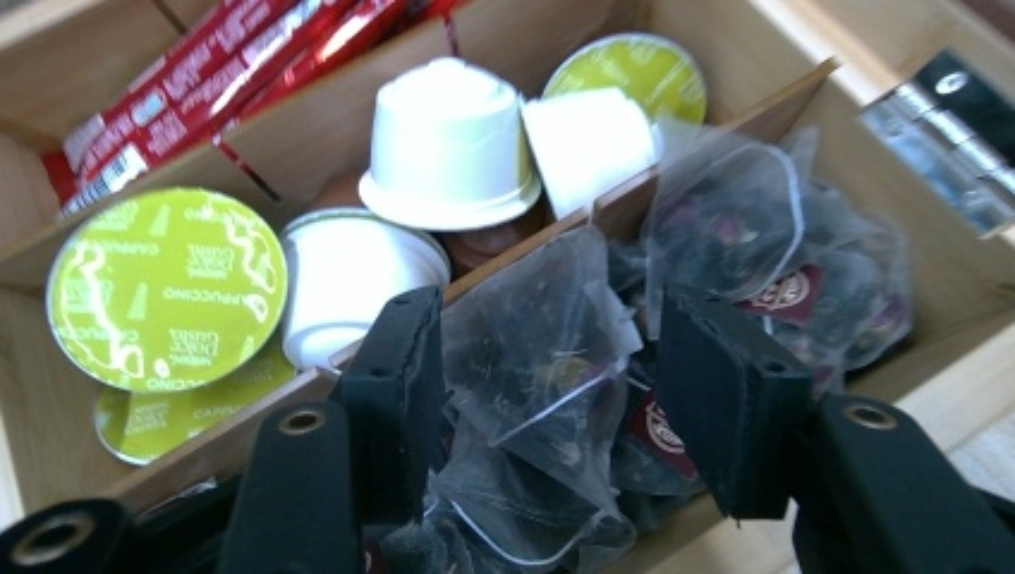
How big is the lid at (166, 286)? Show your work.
Physical size ≈ 5.1 cm
Edges: (166, 190), (166, 391)
Apparent size = 391 − 190 = 201 px
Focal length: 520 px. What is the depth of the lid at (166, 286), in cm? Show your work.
Distance = focal length × physical size ÷ apparent size = 520 × 5.1 ÷ 201 = 13.2 cm
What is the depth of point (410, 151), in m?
0.133
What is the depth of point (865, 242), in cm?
13.0
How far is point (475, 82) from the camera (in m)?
0.132
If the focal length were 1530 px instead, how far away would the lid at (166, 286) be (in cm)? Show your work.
Distance = focal length × physical size ÷ apparent size = 1530 × 5.1 ÷ 201 = 38.8 cm
